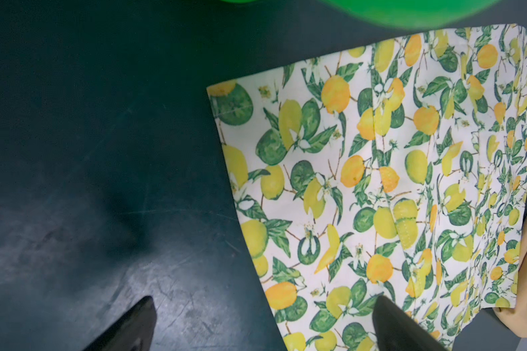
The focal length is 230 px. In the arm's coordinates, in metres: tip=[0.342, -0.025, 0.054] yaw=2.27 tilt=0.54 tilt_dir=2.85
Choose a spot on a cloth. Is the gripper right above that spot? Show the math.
Cloth: pixel (362, 184)
Spot straight below the gripper: (225, 262)
Gap right in the picture ≈ 0.107 m
Gap up in the picture ≈ 0.038 m
Picture right, in the arm's axes = (cos(yaw), sin(yaw)) = (cos(2.27), sin(2.27)) = (-0.644, 0.765)
Picture up, in the arm's axes = (-sin(yaw), cos(yaw)) = (-0.765, -0.644)
Move = gap right * picture right + gap up * picture up = 0.107 * (-0.644, 0.765) + 0.038 * (-0.765, -0.644) = (-0.098, 0.057) m
New position = tip + move = (0.342, -0.025) + (-0.098, 0.057) = (0.244, 0.032) m
Distance to move = sqrt((-0.098)^2 + 0.057^2) = 0.113 m
Lined up (within 0.02 m)? 0.113 >= 0.02, so no
